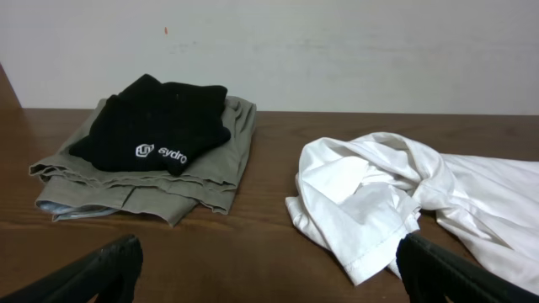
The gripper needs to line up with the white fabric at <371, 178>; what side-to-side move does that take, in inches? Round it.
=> right: 5 inches
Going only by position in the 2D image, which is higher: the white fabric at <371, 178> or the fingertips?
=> the white fabric at <371, 178>
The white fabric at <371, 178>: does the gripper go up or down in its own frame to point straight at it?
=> down
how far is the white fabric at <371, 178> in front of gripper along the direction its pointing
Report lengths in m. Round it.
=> 0.23 meters
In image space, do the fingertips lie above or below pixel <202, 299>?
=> above
